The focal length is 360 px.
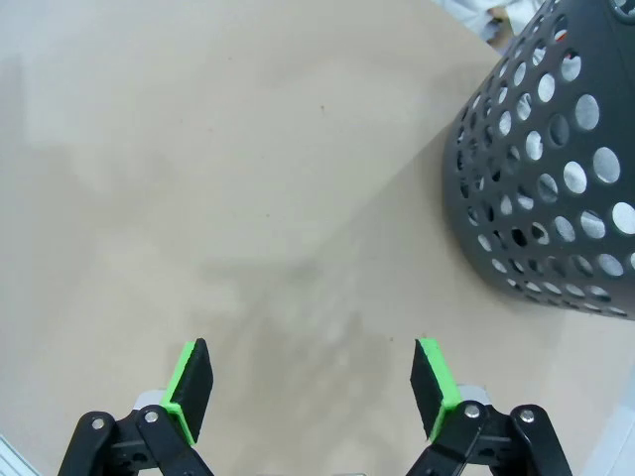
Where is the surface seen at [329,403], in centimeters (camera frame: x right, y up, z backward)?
(0.9, -11.0, -24.1)

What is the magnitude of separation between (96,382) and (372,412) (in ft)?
0.67

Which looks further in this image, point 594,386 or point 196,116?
point 594,386

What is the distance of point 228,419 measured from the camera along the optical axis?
0.23 meters

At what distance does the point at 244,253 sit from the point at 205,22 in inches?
8.12

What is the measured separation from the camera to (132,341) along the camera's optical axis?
0.723 ft

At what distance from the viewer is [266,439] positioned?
230 mm

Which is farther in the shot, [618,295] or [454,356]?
[454,356]

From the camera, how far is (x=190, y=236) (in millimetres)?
237

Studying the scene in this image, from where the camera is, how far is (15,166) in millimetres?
214

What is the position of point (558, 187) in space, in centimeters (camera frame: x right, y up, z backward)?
(11.3, 2.9, -14.1)

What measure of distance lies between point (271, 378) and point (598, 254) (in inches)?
8.37

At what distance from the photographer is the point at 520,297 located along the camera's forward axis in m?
0.27

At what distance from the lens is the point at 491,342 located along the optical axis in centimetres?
27.2

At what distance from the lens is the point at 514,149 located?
170mm

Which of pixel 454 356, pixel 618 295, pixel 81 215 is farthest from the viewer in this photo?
pixel 454 356

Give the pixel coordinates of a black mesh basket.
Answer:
(545, 179)

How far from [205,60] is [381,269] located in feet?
0.71
